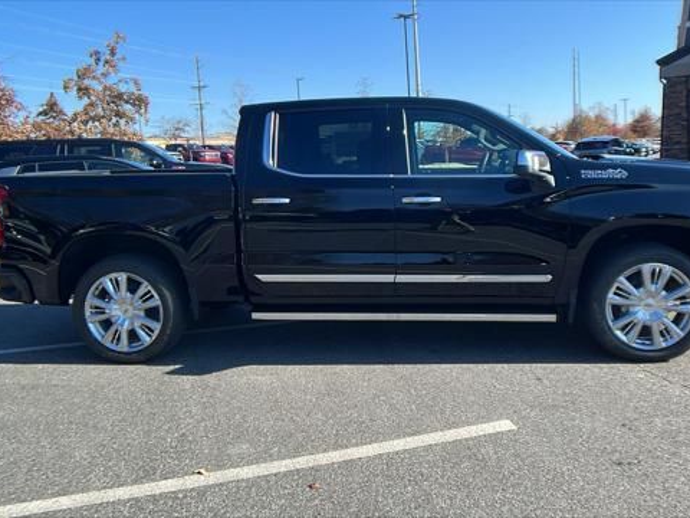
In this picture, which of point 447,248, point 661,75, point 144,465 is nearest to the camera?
point 144,465

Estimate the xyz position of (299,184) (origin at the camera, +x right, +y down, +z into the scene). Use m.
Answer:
(-0.34, -0.55, 4.88)

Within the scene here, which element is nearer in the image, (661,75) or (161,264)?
(161,264)

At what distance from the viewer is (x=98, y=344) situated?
5.14 meters

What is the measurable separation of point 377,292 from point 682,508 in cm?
257

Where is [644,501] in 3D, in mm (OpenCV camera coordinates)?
(1364, 1102, 2945)

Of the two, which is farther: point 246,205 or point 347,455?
point 246,205

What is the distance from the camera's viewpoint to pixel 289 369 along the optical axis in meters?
4.94

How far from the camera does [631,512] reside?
9.38ft

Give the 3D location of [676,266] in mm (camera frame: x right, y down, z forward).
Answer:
(2390, 57, 4663)

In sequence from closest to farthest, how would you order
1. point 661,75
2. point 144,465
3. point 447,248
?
point 144,465, point 447,248, point 661,75

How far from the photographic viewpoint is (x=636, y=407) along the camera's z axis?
398 centimetres

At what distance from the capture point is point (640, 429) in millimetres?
3688

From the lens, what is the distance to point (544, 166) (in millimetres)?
4630

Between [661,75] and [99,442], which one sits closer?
[99,442]

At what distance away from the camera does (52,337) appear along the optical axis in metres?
6.05

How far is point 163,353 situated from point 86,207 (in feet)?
4.18

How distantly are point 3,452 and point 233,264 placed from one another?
199cm

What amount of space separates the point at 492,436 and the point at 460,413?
1.15ft

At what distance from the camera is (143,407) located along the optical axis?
4.27m

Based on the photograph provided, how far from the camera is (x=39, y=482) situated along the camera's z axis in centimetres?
333

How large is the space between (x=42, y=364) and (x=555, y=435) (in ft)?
12.9

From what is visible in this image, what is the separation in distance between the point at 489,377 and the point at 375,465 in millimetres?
1502
